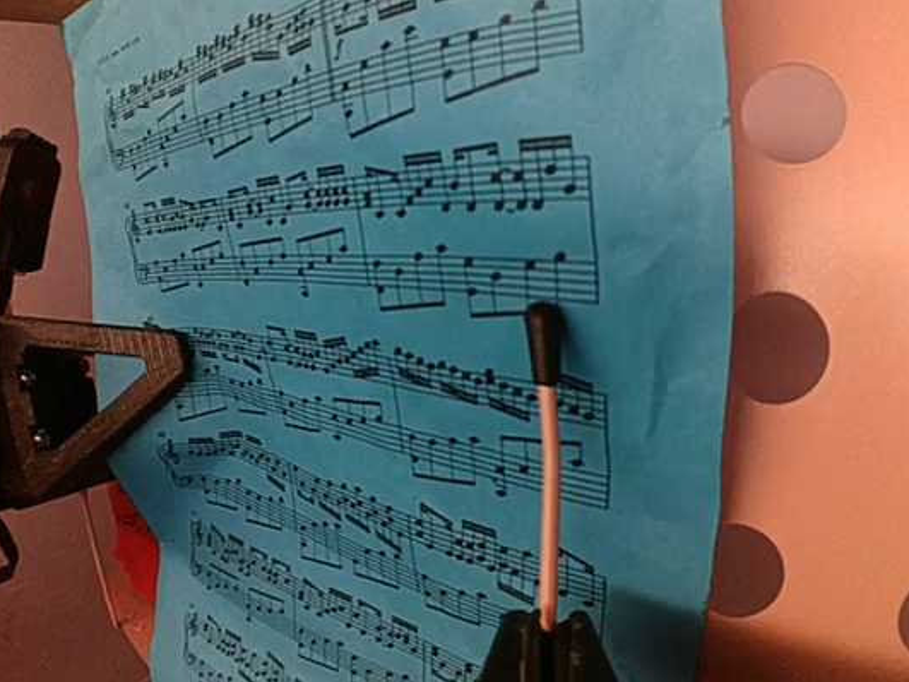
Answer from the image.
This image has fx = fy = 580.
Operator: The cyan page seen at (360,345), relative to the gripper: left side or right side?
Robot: Left
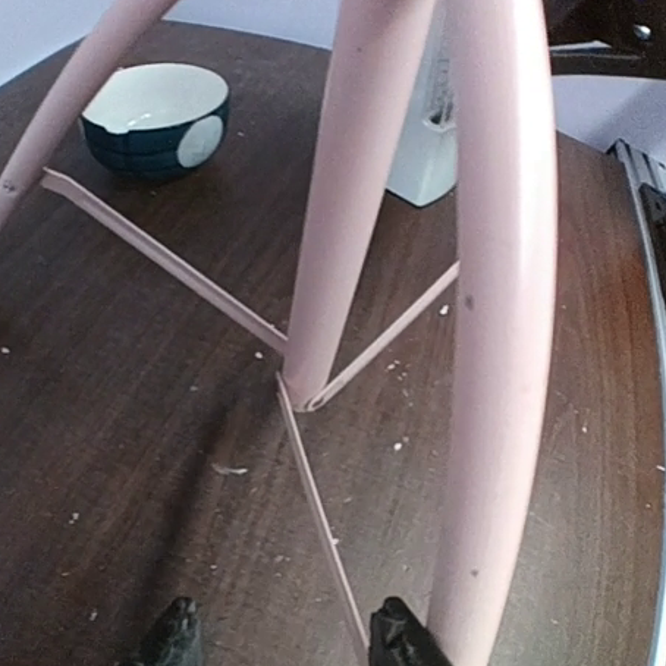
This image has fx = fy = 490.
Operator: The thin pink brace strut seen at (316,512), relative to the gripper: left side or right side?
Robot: Right
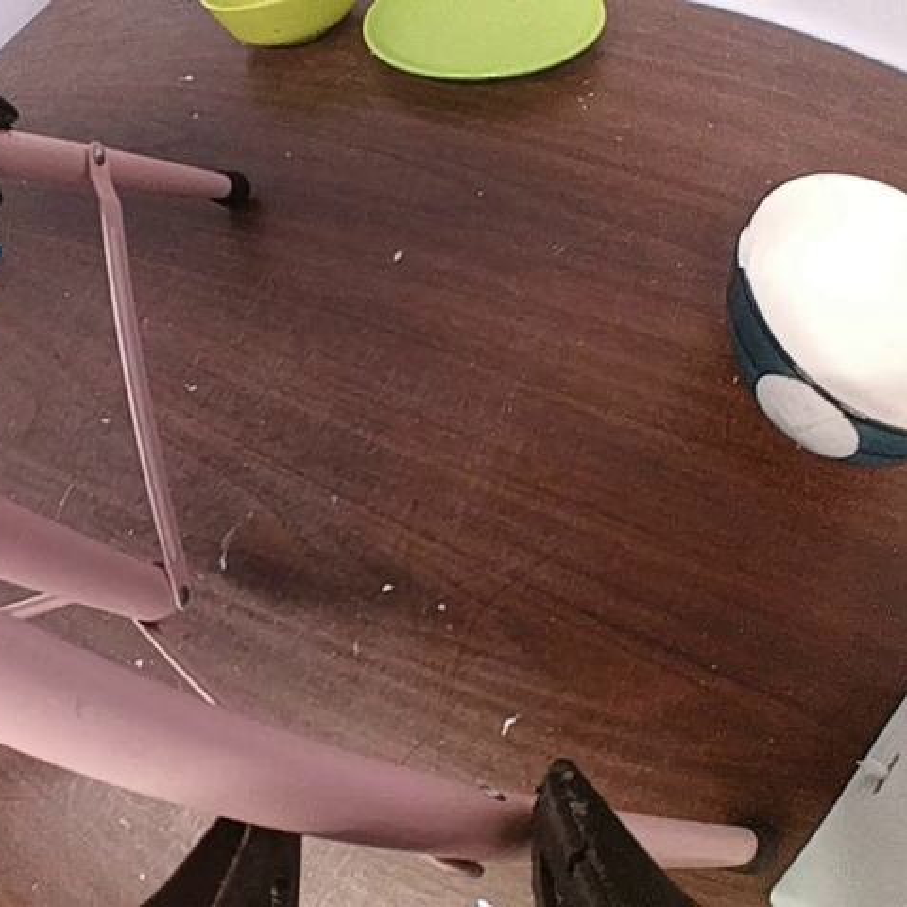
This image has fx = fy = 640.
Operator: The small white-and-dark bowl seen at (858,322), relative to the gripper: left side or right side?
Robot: Right
